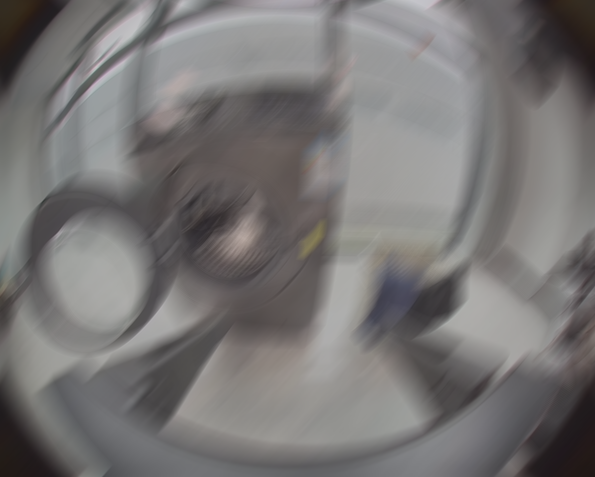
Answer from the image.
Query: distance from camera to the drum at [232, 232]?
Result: 0.709 meters.
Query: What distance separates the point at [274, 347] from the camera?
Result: 0.580 meters.
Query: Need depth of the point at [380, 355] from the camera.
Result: 0.527 meters.
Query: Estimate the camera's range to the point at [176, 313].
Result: 0.666 meters.
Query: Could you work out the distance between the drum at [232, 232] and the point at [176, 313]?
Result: 0.530 meters.
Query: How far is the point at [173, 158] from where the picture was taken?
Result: 0.308 meters.
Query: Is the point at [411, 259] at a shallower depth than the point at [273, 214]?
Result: No.
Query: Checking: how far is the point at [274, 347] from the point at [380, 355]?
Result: 0.445 meters.
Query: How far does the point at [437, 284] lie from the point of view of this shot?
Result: 0.456 meters.
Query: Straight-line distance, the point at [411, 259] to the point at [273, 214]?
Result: 0.733 meters.
